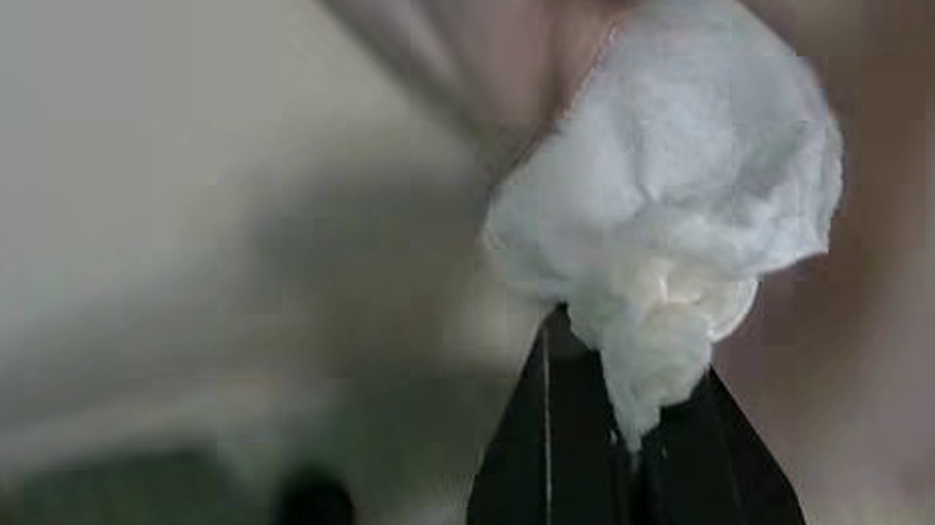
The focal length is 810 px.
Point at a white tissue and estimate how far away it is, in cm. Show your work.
Position in the image: (688, 178)
Edges: (569, 116), (755, 288)
Size in the image = √((755 - 569)² + (288 - 116)²) = 253 px
Actual size ≈ 2.8 cm
Depth = focal length · actual size / size in the image = 810 · 2.8 / 253 = 9.0 cm
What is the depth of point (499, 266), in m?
0.100
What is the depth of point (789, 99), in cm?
9.5
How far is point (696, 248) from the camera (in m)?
0.084
